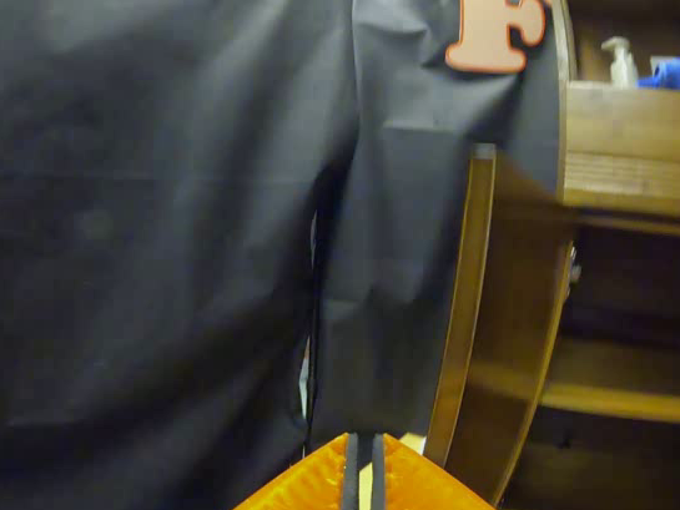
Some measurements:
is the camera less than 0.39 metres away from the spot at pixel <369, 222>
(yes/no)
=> no
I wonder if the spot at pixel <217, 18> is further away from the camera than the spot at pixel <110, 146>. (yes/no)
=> yes
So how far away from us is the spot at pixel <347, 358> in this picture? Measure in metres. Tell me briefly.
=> Its depth is about 0.710 metres.
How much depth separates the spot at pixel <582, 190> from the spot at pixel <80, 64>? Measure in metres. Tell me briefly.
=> The spot at pixel <80, 64> is farther by 0.050 metres.
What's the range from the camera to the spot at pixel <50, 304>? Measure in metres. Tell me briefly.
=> Looks like 0.382 metres.
